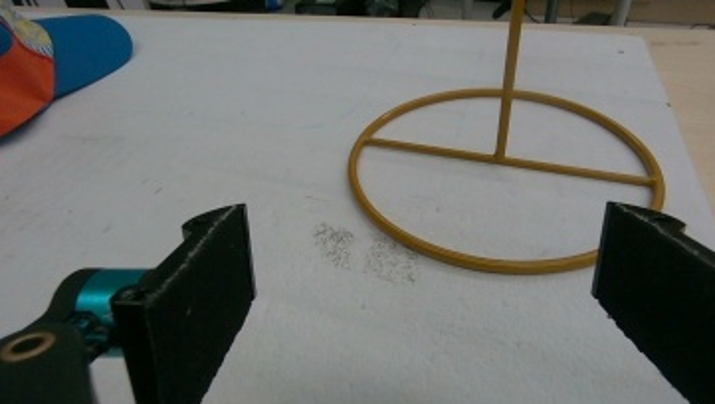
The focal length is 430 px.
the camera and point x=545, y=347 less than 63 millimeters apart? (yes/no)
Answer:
No
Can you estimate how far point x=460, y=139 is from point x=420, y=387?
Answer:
152 millimeters
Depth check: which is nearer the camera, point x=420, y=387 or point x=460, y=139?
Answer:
Point x=420, y=387
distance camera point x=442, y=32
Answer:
387 millimeters
